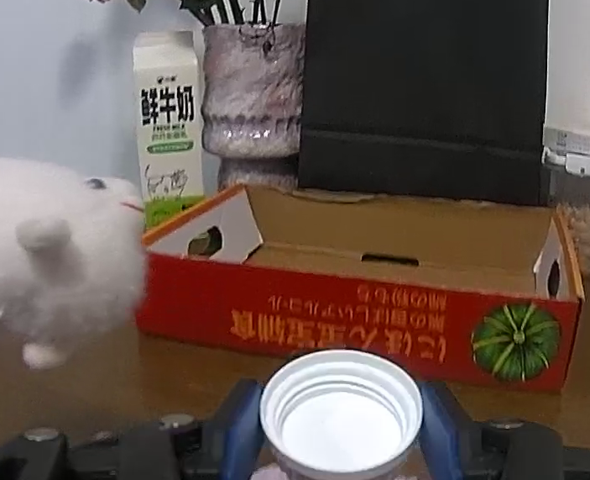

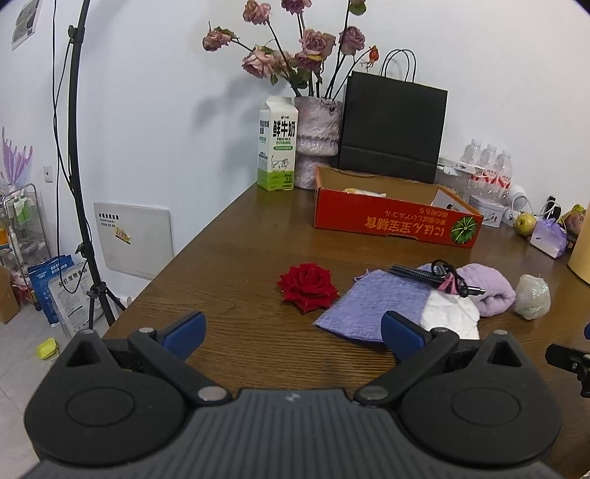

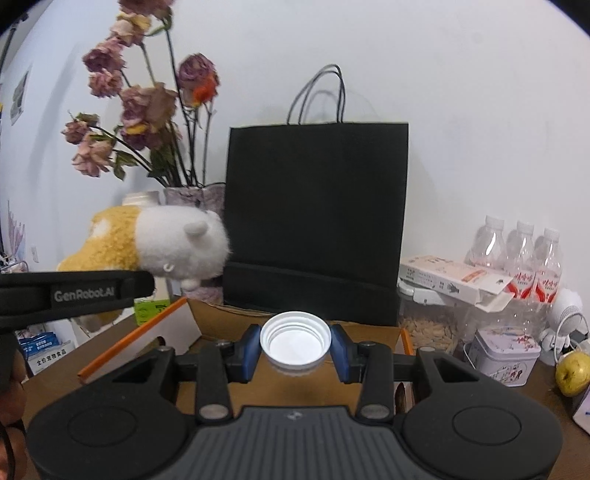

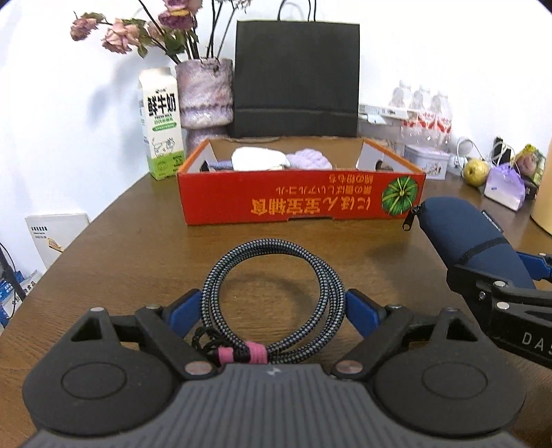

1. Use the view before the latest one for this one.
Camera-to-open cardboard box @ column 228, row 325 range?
Looks like 39.9 centimetres.
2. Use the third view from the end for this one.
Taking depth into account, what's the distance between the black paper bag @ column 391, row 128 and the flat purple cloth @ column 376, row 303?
roughly 51.1 centimetres
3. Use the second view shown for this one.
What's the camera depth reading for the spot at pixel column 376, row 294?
It's about 28.1 centimetres away.
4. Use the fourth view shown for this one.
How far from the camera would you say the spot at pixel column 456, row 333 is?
Close to 7.4 centimetres.
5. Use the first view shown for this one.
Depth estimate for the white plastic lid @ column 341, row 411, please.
Its depth is about 13.6 centimetres.
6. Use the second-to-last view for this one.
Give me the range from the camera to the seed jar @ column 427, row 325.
Roughly 34.5 centimetres from the viewpoint.
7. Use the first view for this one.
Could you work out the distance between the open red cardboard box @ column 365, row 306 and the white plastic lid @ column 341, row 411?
Approximately 27.6 centimetres.
